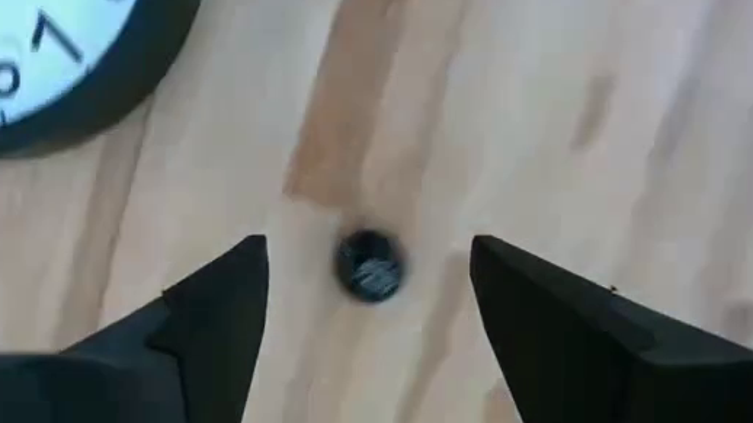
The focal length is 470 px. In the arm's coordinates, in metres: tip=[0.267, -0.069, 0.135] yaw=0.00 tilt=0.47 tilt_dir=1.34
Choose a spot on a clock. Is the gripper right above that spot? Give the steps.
Clock: pixel (29, 6)
Where the gripper would land: (320, 245)
Gap right in the picture: about -0.132 m
Gap up in the picture: about 0.105 m
Picture right, in the arm's axes = (cos(yaw), sin(yaw)) = (cos(0.00), sin(0.00)) = (1.000, 0.000)
Picture up, in the arm's axes = (-sin(yaw), cos(yaw)) = (0.000, 1.000)
Move = gap right * picture right + gap up * picture up = -0.132 * (1.000, 0.000) + 0.105 * (0.000, 1.000) = (-0.132, 0.105) m
Target = tip + move = (0.267, -0.069) + (-0.132, 0.105) = (0.135, 0.036) m
Length of the move = sqrt((-0.132)^2 + 0.105^2) = 0.169 m
Lined up (within 0.02 m)? 0.169 >= 0.02, so no
